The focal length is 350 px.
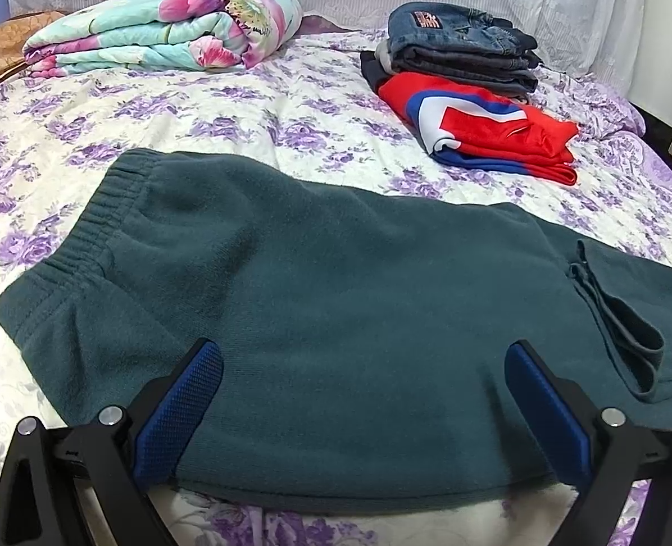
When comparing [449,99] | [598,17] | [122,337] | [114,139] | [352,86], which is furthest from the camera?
[598,17]

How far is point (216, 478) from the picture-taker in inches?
3.17

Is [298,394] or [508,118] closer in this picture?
[298,394]

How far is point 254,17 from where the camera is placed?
34.5 cm

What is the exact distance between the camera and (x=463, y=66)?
39.4 centimetres

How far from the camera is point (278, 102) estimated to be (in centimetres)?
31.5

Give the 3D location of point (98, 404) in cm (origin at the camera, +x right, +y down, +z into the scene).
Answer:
(-7.3, 4.1, 8.2)

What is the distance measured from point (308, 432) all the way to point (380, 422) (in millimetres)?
23

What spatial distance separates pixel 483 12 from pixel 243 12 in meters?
0.384

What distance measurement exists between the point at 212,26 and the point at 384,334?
441 mm

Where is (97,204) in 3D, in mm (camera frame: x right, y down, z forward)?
(-94, -25, 110)

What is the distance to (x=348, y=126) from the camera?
303 millimetres

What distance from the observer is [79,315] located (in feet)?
0.296

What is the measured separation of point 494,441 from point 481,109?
0.369 metres

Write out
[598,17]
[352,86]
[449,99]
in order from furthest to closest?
[598,17] > [352,86] > [449,99]

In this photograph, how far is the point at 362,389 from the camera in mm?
108

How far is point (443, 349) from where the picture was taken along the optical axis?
0.124m

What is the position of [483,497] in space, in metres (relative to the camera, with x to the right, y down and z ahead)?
(0.047, 0.076, 0.089)

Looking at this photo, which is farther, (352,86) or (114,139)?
(352,86)

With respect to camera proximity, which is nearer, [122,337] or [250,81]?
[122,337]

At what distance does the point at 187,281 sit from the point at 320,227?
6.1cm

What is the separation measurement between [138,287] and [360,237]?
0.095 meters

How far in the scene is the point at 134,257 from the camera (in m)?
0.108
